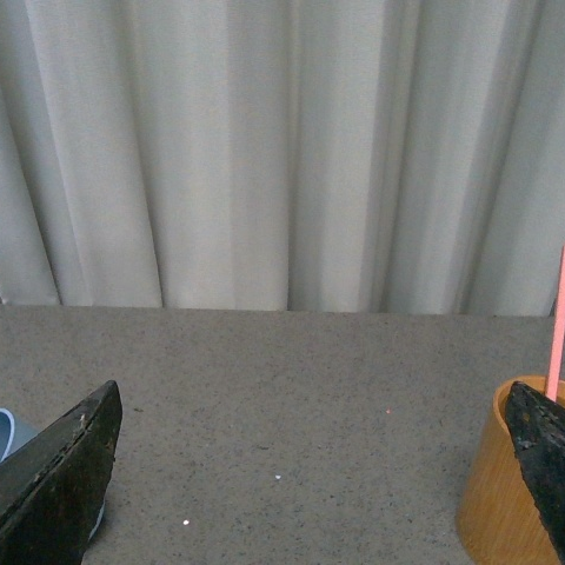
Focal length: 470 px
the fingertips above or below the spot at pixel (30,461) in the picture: Above
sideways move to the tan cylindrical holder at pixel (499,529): Right 0.149 meters
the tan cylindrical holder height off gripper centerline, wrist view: Down 0.229 meters
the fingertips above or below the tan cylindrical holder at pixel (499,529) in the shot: Above
